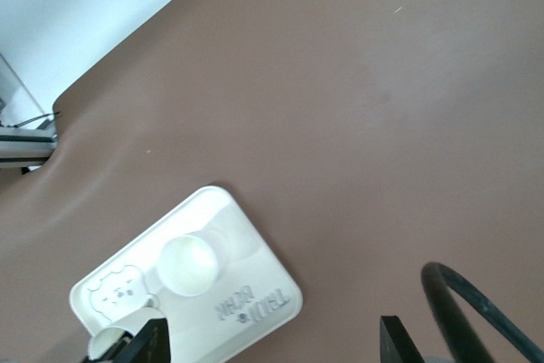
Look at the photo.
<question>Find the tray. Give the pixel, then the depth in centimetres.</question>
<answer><249, 273>, 51 cm</answer>
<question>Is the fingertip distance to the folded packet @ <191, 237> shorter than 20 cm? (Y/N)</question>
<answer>Can't see any folded packet.</answer>
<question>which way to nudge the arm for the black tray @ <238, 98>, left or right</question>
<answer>Not in view.</answer>
